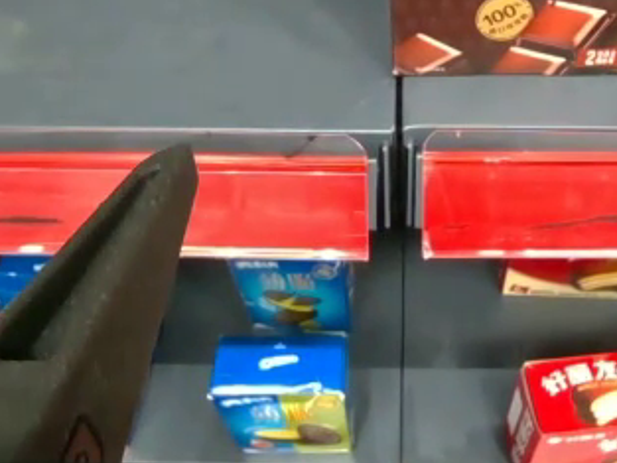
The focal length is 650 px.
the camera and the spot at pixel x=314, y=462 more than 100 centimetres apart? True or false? False
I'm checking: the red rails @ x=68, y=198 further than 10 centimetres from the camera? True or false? True
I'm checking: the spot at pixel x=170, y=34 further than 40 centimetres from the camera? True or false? False
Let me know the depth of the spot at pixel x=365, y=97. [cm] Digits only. 23.2
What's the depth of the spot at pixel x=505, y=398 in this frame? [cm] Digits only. 54.0
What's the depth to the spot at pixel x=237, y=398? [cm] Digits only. 44.8
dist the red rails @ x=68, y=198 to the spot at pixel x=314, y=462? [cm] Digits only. 35.2
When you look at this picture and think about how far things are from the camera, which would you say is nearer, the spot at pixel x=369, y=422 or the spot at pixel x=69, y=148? spot at pixel x=69, y=148
